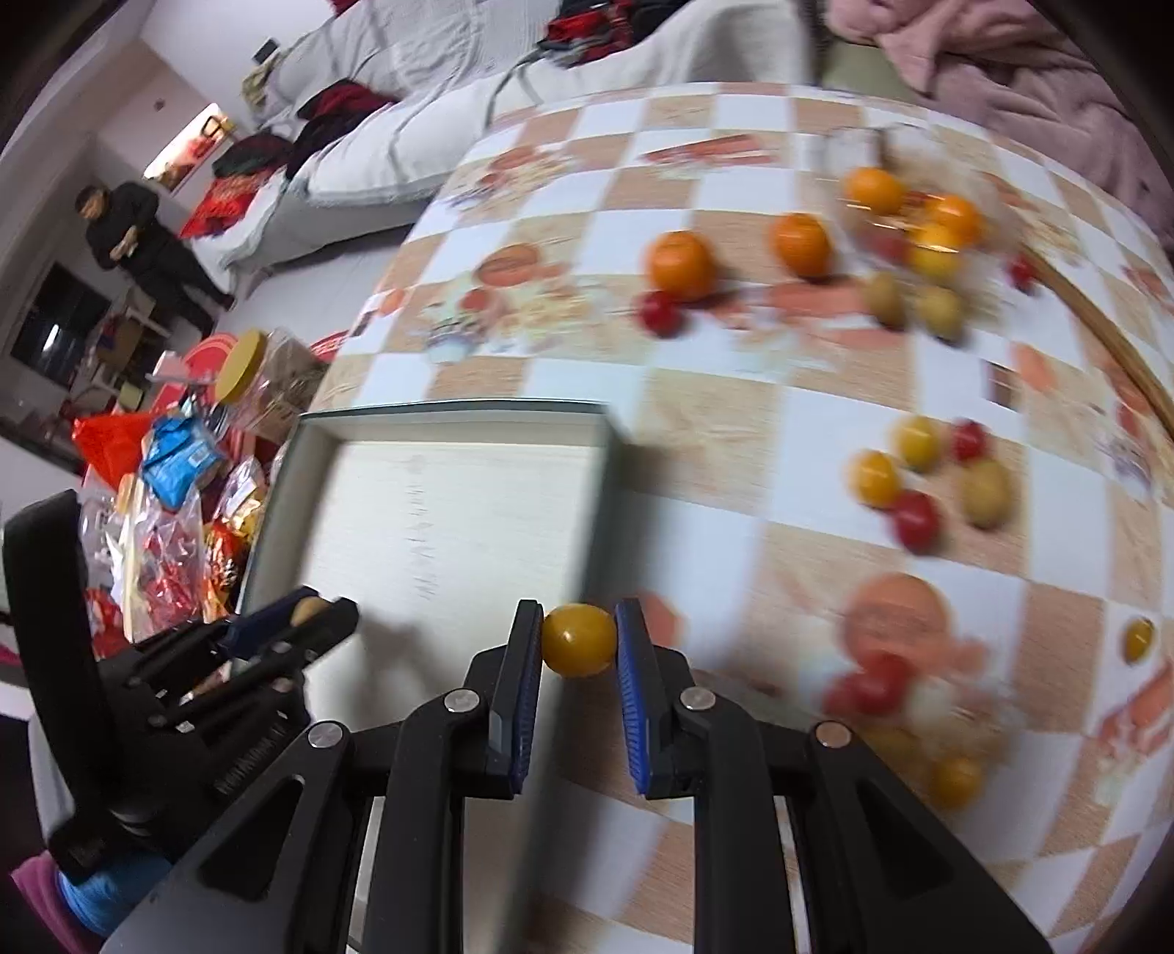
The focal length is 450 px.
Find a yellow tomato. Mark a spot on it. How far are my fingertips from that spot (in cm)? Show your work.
Where the fingertips would meet: at (579, 625), depth: about 12.9 cm
Yellow tomato: at (578, 639), depth: about 10.7 cm
Forward = object depth - fingertip depth = 10.7 - 12.9 = -2.2 cm
Right of the fingertips: about 0.0 cm
Down from the fingertips: about -0.2 cm
Straight-line distance = sqrt(forward^2 + right^2 + down^2) = sqrt((-2.2)^2 + 0.0^2 + (-0.2)^2) = 2.2 cm
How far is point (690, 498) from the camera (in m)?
0.184
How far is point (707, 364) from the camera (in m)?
0.201
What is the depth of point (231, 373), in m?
0.436
